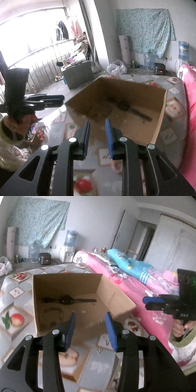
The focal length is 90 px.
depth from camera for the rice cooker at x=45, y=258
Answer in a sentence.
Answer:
From where the picture was taken, the rice cooker at x=45, y=258 is about 1495 millimetres away.
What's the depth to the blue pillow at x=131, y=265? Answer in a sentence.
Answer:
In camera coordinates, the blue pillow at x=131, y=265 has a depth of 856 millimetres.
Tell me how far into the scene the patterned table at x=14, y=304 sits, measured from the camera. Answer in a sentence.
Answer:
In camera coordinates, the patterned table at x=14, y=304 has a depth of 244 millimetres.
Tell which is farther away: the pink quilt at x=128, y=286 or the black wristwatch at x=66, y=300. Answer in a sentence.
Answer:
From the camera's viewpoint, the farther of the pink quilt at x=128, y=286 and the black wristwatch at x=66, y=300 is the pink quilt.
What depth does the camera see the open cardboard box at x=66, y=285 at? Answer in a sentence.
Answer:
The z-distance from the camera to the open cardboard box at x=66, y=285 is 345 millimetres.
